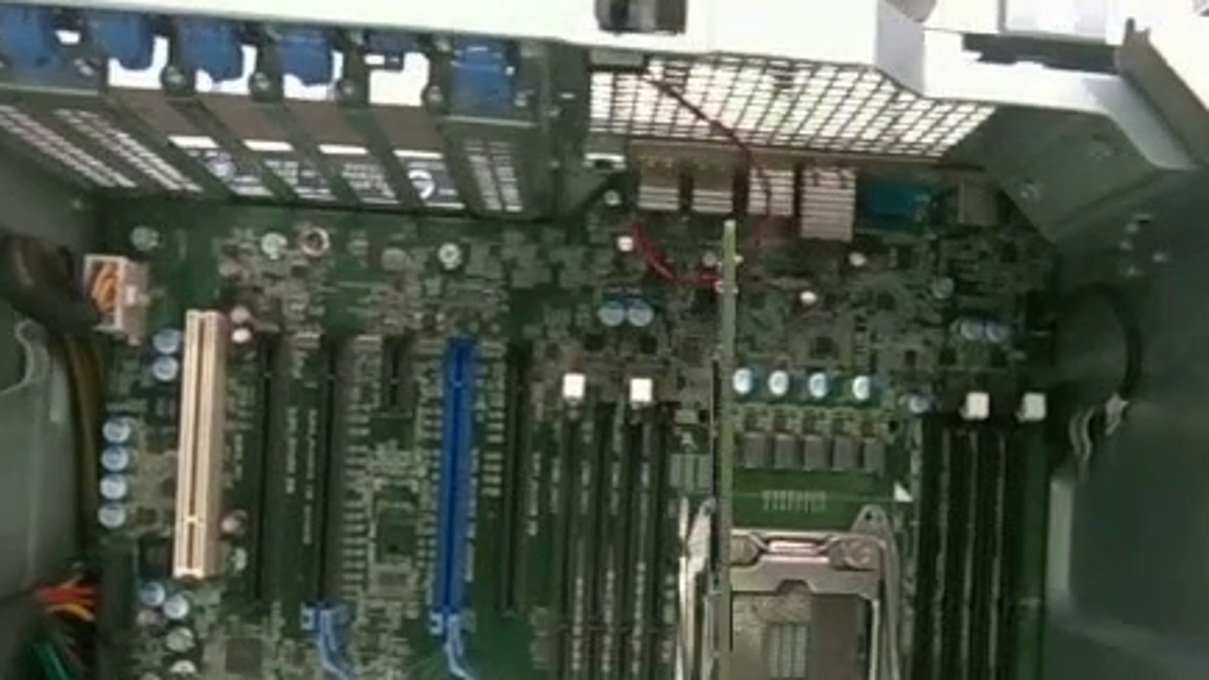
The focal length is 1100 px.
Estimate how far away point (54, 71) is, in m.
0.253
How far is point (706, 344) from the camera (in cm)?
37.8
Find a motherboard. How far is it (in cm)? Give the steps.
Pixel: (427, 458)
Endpoints: (132, 610), (1040, 576)
Size in pixels = sqrt((1040 - 132)**2 + (610 - 576)**2) = 909 px
Actual size ~ 30.8 cm
Depth = focal length * actual size / size in pixels = 1100 * 30.8 / 909 = 37.3 cm
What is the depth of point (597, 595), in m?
0.372
